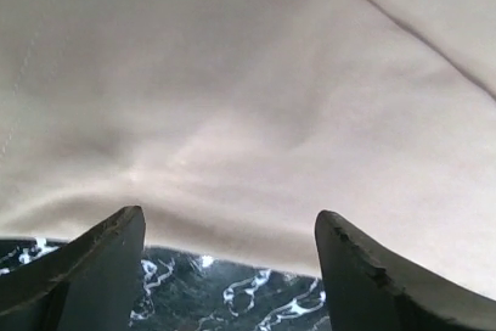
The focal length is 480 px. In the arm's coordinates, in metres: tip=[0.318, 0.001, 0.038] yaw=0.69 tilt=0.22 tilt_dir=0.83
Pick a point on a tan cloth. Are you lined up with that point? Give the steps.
Tan cloth: pixel (251, 48)
Spot straight below the gripper: (213, 156)
Error right in the image ≈ 0.010 m
Error up in the image ≈ 0.047 m
Image right, in the arm's axes = (cos(yaw), sin(yaw)) = (cos(0.69), sin(0.69)) = (0.771, 0.637)
Image up, in the arm's axes = (-sin(yaw), cos(yaw)) = (-0.637, 0.771)
Move = error right × image right + error up × image up = 0.010 × (0.771, 0.637) + 0.047 × (-0.637, 0.771) = (-0.022, 0.043) m
Goal = tip + move = (0.318, 0.001) + (-0.022, 0.043) = (0.296, 0.044) m
Length of the move = √((-0.022)² + 0.043²) = 0.048 m
Lined up (within 0.02 m)? 0.048 ≥ 0.02, so no
